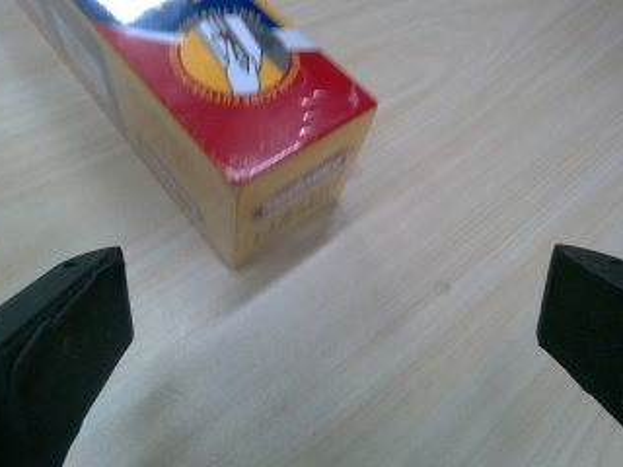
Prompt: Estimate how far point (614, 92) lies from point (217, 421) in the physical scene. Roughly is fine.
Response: 257 millimetres

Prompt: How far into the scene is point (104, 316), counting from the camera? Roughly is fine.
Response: 78 millimetres

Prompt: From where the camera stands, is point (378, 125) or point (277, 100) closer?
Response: point (277, 100)

